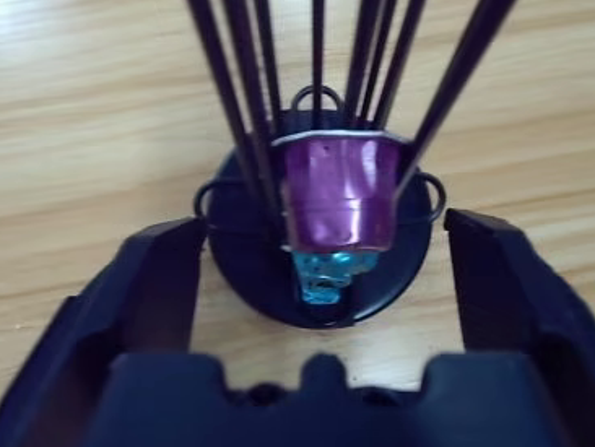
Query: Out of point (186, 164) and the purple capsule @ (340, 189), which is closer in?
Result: purple capsule @ (340, 189)
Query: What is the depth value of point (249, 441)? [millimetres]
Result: 53
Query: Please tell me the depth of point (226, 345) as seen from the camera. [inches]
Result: 9.0
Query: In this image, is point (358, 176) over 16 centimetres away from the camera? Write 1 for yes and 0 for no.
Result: 0
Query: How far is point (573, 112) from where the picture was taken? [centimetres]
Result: 25.5
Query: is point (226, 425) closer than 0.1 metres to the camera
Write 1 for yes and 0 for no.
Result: 1
